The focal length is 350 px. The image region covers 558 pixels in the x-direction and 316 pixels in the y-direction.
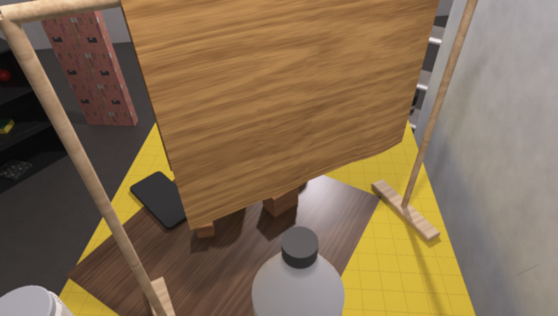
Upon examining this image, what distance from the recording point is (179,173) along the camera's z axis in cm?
36.0

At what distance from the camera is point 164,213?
0.70 meters

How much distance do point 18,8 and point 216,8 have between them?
0.434 ft

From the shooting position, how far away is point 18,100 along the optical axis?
2081mm

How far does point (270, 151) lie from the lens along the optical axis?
0.40 metres

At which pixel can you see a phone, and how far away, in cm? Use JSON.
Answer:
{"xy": [160, 199], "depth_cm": 72.5}

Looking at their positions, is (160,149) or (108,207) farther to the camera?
(160,149)

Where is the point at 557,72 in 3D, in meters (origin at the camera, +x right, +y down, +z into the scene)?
(0.376, -0.115, 0.478)

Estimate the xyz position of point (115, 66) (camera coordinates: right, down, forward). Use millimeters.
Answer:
(-980, -546, 2121)

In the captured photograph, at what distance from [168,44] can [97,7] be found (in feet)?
0.18

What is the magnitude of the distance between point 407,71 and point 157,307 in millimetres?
458

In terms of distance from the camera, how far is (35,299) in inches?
17.02

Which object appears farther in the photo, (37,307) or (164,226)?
(164,226)

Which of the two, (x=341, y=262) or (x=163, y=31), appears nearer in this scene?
(x=163, y=31)

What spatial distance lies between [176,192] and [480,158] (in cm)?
60.5

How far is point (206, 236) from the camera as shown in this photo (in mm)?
662

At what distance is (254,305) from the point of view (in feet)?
1.07

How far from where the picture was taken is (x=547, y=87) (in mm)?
496
